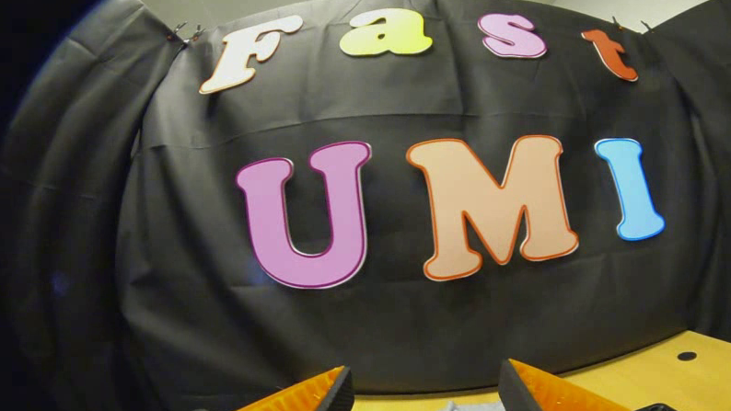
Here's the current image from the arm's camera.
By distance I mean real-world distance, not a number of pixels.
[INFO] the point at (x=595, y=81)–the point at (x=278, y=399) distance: 96 cm
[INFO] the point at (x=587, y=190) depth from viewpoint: 53 cm
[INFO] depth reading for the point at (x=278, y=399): 9 cm
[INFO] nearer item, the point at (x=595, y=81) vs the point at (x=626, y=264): the point at (x=626, y=264)
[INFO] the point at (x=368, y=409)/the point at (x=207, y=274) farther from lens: the point at (x=207, y=274)
